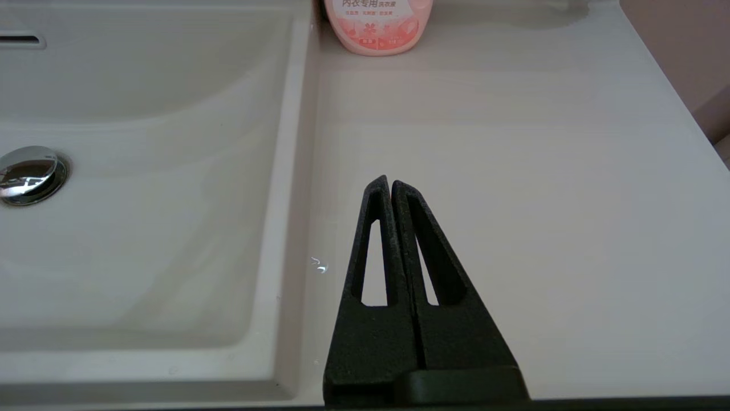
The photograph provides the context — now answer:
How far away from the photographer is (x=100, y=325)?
29.7 centimetres

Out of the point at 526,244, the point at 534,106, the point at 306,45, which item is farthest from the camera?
the point at 534,106

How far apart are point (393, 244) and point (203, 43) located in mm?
361

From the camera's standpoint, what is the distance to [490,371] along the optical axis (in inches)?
2.62

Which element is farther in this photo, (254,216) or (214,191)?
(214,191)

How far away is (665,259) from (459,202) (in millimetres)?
162

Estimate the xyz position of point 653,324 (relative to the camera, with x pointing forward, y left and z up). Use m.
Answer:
(0.256, -0.203, -0.082)

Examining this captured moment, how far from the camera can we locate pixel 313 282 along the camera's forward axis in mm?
273

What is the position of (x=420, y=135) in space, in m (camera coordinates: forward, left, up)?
(0.344, -0.051, 0.068)

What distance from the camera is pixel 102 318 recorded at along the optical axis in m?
0.301

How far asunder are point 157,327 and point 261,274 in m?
0.141

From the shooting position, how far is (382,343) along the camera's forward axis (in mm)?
74

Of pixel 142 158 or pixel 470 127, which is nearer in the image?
pixel 470 127

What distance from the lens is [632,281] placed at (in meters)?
0.272

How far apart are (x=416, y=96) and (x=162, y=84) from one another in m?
0.270

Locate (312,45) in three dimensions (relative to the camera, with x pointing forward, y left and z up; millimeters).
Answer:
(350, 51, 156)

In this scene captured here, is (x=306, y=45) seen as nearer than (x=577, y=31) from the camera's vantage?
Yes

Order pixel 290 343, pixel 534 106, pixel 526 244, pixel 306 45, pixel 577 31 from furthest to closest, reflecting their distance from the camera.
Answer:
pixel 577 31
pixel 534 106
pixel 306 45
pixel 526 244
pixel 290 343

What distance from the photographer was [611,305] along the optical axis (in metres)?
0.263

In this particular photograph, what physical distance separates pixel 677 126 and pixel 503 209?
8.15 inches

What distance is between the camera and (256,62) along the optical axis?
376 millimetres

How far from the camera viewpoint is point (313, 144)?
1.089ft

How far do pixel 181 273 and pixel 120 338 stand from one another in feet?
0.208
